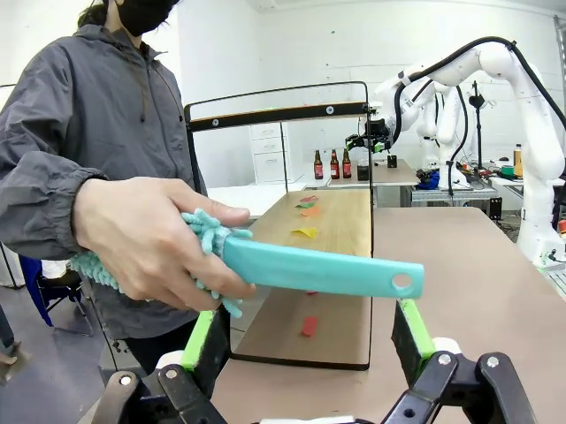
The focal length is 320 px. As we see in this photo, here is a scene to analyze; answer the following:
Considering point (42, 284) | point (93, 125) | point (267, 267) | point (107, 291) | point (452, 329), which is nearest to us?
point (267, 267)

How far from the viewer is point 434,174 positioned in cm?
213.5

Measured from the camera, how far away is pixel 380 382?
1.218ft

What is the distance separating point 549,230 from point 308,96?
0.949 metres

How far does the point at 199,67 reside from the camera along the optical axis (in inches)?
101.19

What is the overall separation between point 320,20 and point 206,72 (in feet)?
5.212

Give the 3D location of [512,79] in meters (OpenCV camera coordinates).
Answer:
(0.660, -0.404, 0.707)

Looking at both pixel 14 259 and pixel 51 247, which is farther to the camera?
pixel 14 259

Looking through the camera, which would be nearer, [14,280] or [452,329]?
[452,329]

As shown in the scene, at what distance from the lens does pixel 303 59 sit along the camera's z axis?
3.428m

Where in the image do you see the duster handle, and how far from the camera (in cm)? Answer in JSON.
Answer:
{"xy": [327, 270], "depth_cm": 21.7}

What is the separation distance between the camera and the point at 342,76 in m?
3.396

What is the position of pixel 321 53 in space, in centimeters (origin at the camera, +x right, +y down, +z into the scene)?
(40.9, -189.5, 336.4)

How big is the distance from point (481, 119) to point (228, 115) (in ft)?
12.200

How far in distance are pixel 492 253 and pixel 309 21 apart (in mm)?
3541

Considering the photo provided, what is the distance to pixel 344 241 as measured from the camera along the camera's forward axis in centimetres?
43.3

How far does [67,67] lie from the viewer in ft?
1.158

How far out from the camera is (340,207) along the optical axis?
1.933 ft
